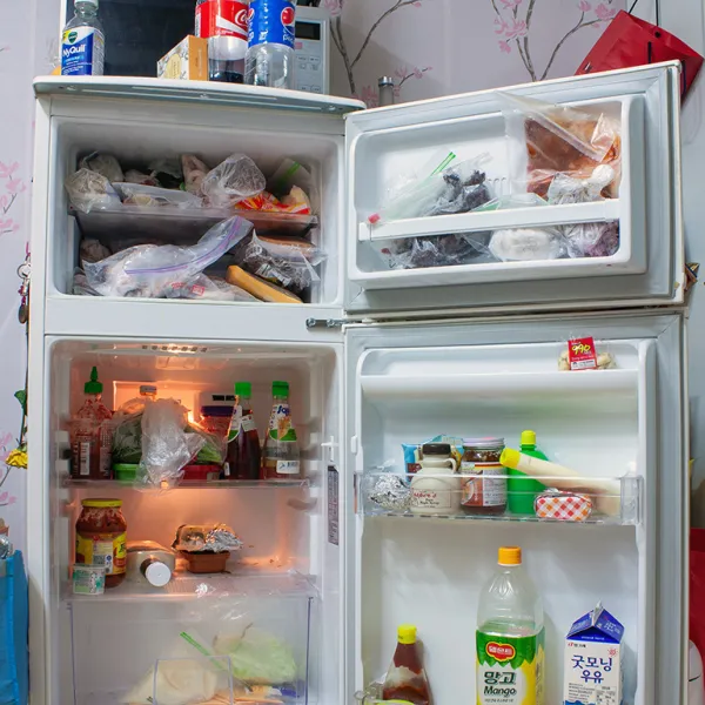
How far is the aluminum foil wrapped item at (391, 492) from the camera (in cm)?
139.2
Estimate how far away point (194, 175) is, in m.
1.658
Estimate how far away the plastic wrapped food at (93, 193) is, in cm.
155.4
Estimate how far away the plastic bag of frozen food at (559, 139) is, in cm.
133.7
